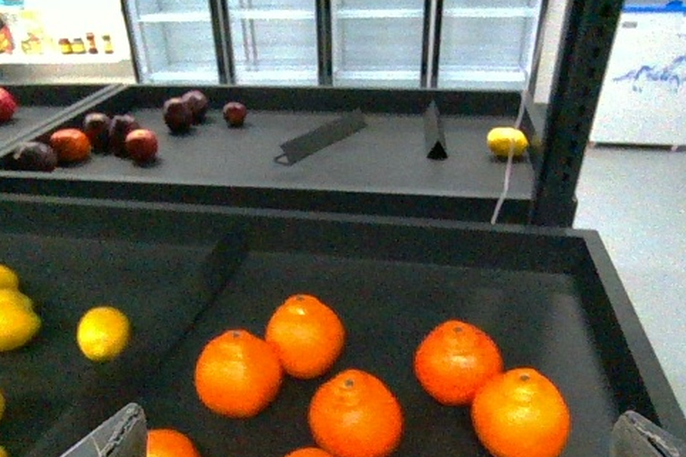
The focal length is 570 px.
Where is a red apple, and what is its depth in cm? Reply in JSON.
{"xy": [140, 141], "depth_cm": 128.3}
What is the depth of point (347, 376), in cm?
58.0
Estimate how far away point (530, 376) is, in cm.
56.9
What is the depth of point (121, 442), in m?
0.088
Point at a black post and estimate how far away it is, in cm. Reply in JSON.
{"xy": [582, 80], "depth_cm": 81.2}
